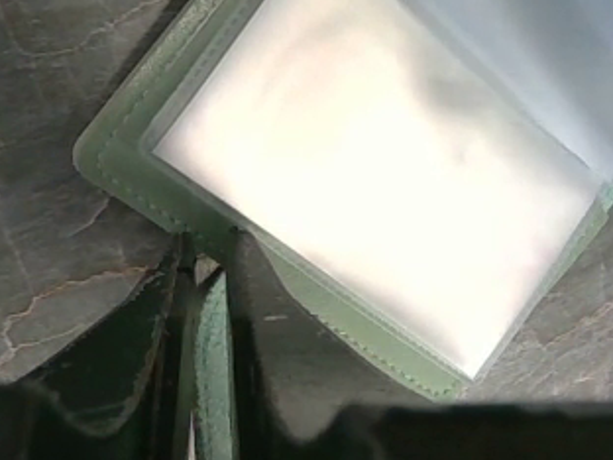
Q: For point (x=54, y=71) and point (x=594, y=280), whose distance to the camera is larger?
A: The more distant is point (x=594, y=280).
Q: Which of point (x=52, y=350) and point (x=162, y=352) is at the front, depth-wise?
A: Looks like point (x=162, y=352).
Q: What's the distance from my viewpoint to point (x=529, y=183)? Round it.
A: Close to 17 cm.
Q: Determine the distance from point (x=612, y=6) to point (x=594, y=280). Round it.
A: About 7 cm apart.
Q: What is the distance between the camera and point (x=160, y=193)? Round it.
A: Approximately 14 cm.
